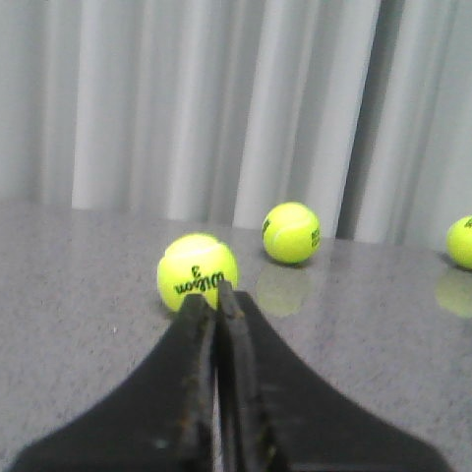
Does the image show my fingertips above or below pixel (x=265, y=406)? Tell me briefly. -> The fingertips appear above pixel (x=265, y=406) in the image.
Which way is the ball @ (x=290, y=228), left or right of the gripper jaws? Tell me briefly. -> Right.
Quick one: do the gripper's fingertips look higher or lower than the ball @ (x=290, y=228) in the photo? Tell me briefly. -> In the photo, the gripper's fingertips appear lower than the ball @ (x=290, y=228).
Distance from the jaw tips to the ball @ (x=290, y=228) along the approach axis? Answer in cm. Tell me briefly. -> Approximately 38.3 cm.
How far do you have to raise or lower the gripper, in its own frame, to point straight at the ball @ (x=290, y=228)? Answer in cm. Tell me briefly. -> You'd move 12.2 cm down.
